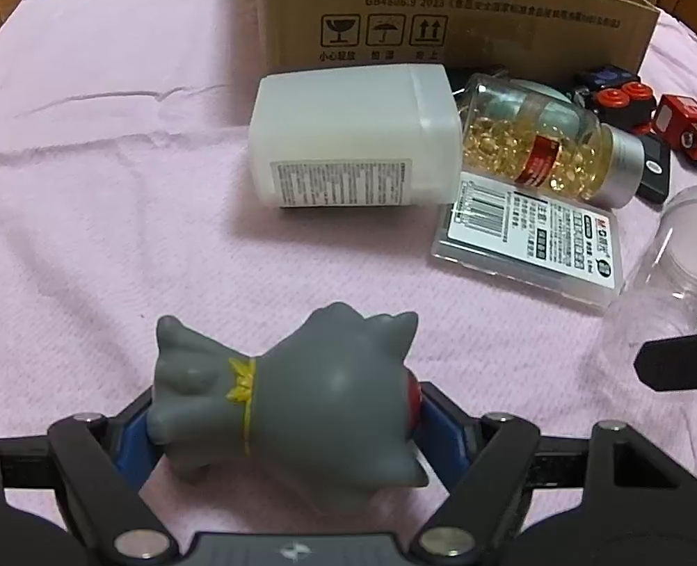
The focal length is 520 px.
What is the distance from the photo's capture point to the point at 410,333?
140 millimetres

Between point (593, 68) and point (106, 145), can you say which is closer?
point (106, 145)

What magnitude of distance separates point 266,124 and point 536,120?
123 millimetres

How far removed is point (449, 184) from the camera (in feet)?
0.66

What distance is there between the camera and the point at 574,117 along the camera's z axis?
0.22 meters

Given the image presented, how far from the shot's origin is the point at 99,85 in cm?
27.0

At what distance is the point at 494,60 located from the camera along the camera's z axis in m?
0.27

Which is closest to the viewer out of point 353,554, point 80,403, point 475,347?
point 353,554

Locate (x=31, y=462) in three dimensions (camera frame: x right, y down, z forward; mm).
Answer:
(-59, 35, 80)

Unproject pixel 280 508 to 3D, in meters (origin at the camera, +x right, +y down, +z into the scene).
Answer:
(-0.019, 0.068, 0.146)

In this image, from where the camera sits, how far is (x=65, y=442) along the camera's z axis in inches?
3.22

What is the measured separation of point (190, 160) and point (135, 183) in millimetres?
29

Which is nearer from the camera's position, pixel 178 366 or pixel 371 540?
pixel 371 540

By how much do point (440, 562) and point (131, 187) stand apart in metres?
0.21

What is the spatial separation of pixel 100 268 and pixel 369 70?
140mm

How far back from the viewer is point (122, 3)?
347 mm

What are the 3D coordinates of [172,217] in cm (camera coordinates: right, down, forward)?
(-7.5, -2.8, 21.1)

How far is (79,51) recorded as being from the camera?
297 millimetres

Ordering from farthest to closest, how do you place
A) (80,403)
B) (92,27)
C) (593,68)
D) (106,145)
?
(92,27)
(593,68)
(106,145)
(80,403)

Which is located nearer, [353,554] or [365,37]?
[353,554]

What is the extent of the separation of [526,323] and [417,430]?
86 millimetres

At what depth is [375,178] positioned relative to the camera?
19.8 centimetres

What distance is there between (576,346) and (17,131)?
11.91 inches
